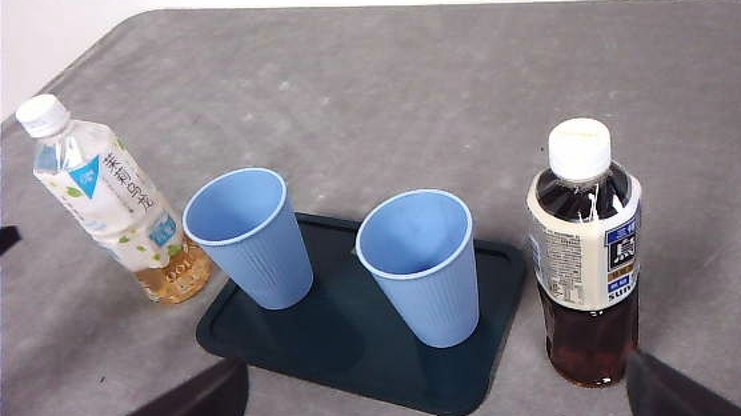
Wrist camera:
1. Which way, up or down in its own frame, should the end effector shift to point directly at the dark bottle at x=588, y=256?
down
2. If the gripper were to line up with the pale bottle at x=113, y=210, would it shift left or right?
left
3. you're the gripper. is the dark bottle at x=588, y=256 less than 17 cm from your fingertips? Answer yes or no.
no
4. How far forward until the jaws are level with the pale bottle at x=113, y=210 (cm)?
35.2
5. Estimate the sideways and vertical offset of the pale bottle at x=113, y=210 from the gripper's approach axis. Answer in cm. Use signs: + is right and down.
(-25.9, 9.0)
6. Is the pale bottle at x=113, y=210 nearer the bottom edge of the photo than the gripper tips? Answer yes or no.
no
